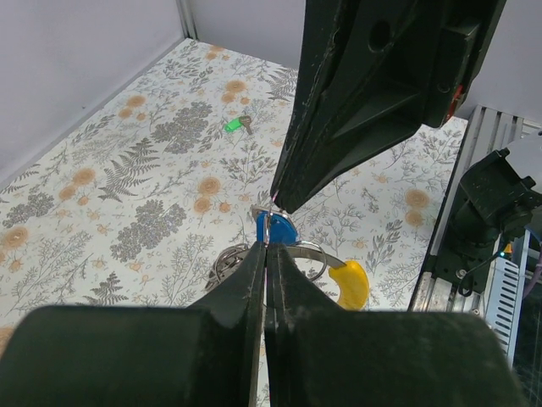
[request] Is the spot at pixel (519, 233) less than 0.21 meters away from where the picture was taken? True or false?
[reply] false
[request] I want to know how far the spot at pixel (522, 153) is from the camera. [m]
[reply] The range from the camera to the spot at pixel (522, 153) is 0.381 meters.
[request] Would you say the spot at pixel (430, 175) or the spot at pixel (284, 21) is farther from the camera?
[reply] Of the spot at pixel (430, 175) and the spot at pixel (284, 21), the one sitting further away is the spot at pixel (284, 21).
